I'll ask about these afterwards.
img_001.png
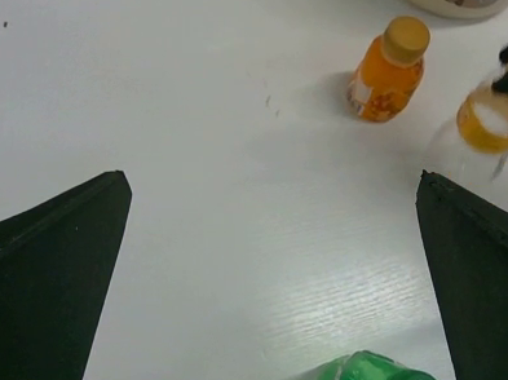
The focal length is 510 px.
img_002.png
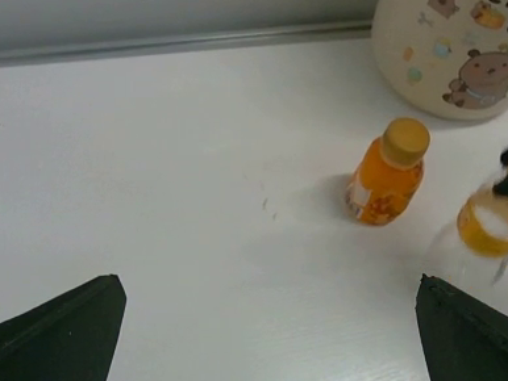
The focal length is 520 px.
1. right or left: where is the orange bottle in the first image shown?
Right
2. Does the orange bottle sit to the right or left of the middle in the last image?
Right
